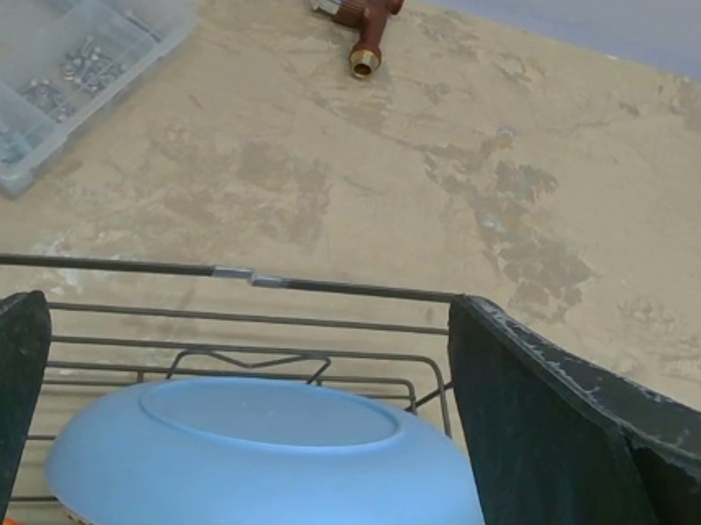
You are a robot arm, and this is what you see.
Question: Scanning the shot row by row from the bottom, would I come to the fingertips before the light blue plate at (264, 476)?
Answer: no

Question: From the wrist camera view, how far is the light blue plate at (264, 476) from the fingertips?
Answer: 13.0 cm

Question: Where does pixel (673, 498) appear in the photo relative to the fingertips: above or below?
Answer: below

